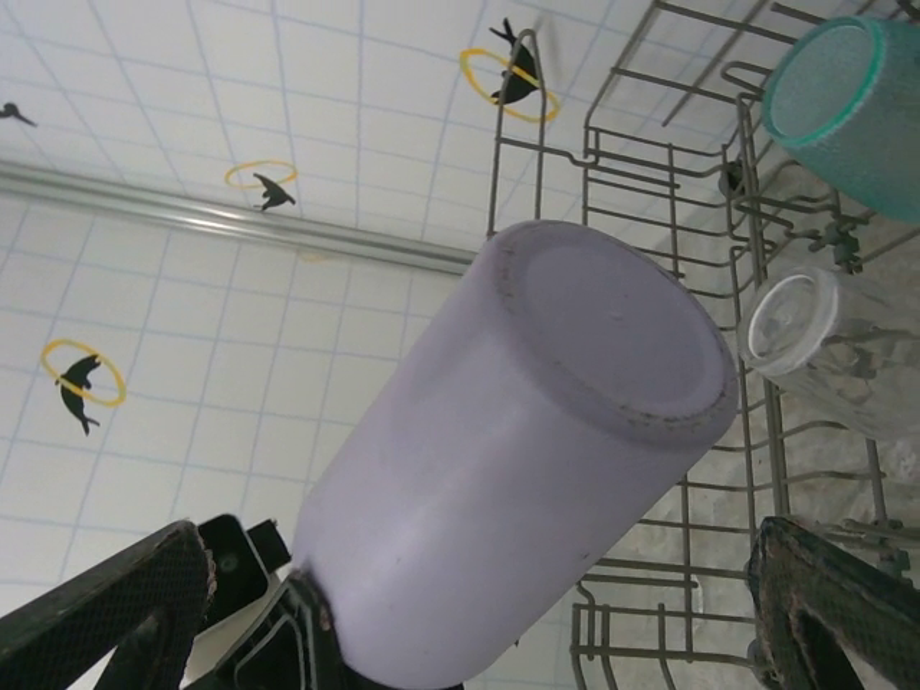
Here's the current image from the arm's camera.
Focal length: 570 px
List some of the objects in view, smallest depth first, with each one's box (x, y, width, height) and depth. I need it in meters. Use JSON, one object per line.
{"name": "teal glass", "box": [763, 17, 157, 204], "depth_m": 0.228}
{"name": "clear glass", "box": [739, 267, 181, 173], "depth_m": 0.249}
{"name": "metal dish rack", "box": [489, 0, 431, 690], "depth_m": 0.506}

